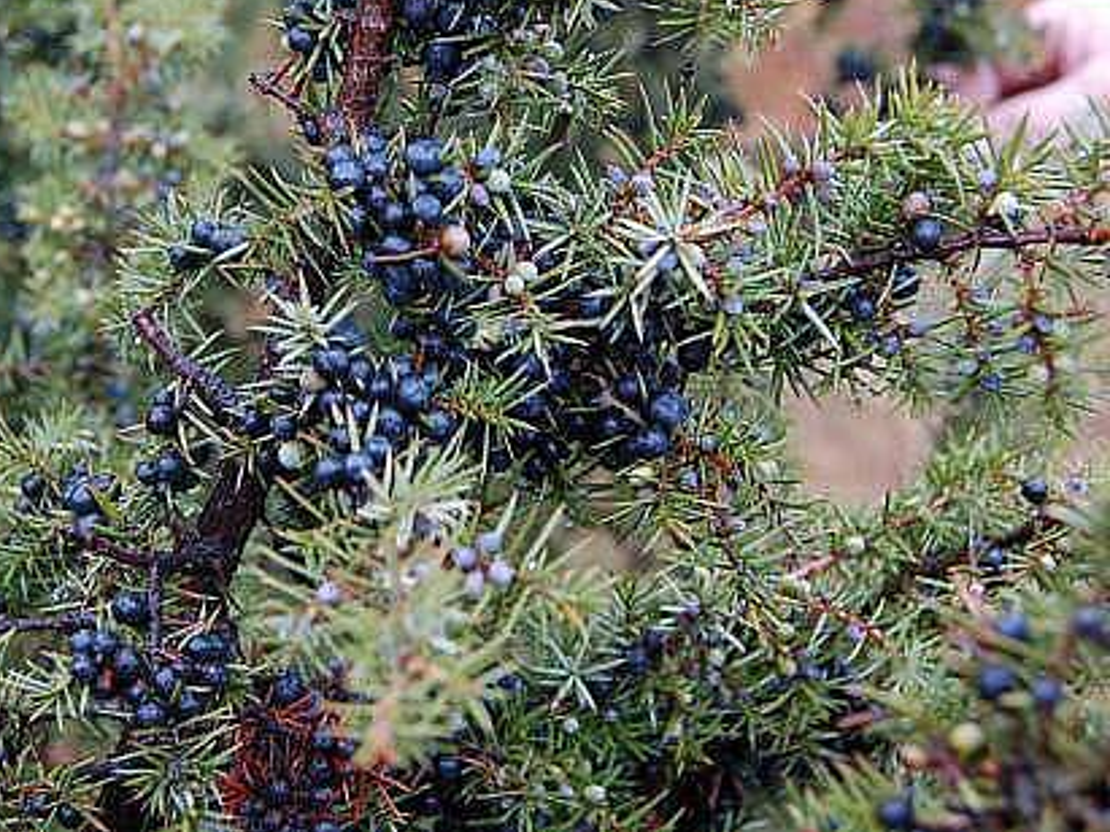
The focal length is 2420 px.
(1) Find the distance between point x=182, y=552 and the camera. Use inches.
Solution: about 20.7 inches
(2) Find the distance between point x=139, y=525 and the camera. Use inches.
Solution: about 21.2 inches
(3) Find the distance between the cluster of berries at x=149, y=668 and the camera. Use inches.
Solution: about 20.2 inches
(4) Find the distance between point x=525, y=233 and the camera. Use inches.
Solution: about 19.9 inches
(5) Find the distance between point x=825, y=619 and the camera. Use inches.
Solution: about 20.5 inches
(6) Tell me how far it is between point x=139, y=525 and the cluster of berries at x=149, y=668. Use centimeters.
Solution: about 3.8 centimeters
